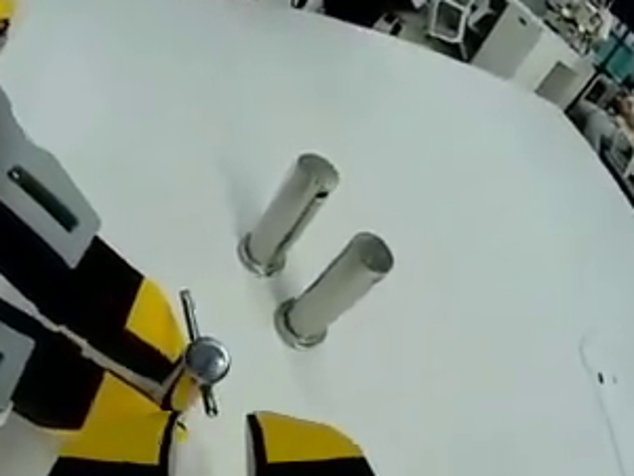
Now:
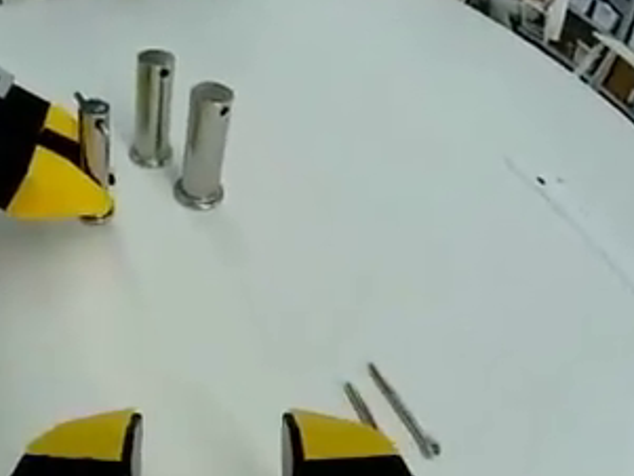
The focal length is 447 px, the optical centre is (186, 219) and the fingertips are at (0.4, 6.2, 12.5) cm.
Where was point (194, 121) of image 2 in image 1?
[341, 275]
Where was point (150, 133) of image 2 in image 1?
[274, 238]
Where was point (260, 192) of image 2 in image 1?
[359, 341]
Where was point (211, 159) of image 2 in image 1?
[335, 310]
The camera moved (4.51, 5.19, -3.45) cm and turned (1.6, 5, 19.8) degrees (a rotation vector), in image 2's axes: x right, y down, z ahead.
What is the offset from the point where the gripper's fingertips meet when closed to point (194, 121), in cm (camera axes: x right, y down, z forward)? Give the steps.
In image 1: (341, 275)
Lens distortion: small
Corrected for the turn = (341, 275) rotated by (-1.6, -5, -19.8) degrees = (311, 238)
Shift in x = 311 − 194 = 117 px
Pixels from centre = 311 − 186 = 125 px
Depth = (focal length × move right − pixels from centre × move ahead) / shift = (447 × 4.51 − 125 × (-3.45)) / 117 = (2015.97 − (-431.25)) / 117 = 2447.22 / 117 = 20.9 cm
Right of the camera = (x − centre x) × depth / focal length = (194 − 186) × 20.9 / 447 = 0.4 cm
Down from the camera = (y − centre y) × depth / focal length = (121 − 219) × 20.9 / 447 = -4.6 cm
Offset = (right, down, depth) − fingertips = (0.4, -4.6, 20.9) − (0.4, 6.2, 12.5) = (0.0, -10.8, 8.4) cm
Between the fingers? no
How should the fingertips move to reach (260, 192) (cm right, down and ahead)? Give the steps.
In image 1: (359, 341)
Lens distortion: large, but it mostly cancels out here
Corrected for the turn = (359, 341) rotated by (-1.6, -5, -19.8) degrees = (349, 292)
Shift in y = 292 − 192 = 100 px
Pixels from centre = 292 − 219 = 73 px
Depth = (focal length × move down − pixels from centre × move ahead) / shift = (447 × 5.19 − 73 × (-3.45)) / 100 = (2319.93 − (-251.85)) / 100 = 2571.78 / 100 = 25.7 cm
Right of the camera = (x − centre x) × depth / focal length = (260 − 186) × 25.7 / 447 = 4.3 cm
Down from the camera = (y − centre y) × depth / focal length = (192 − 219) × 25.7 / 447 = -1.6 cm
Offset = (right, down, depth) − fingertips = (4.3, -1.6, 25.7) − (0.4, 6.2, 12.5) = (3.9, -7.8, 13.2) cm
Between the fingers? no
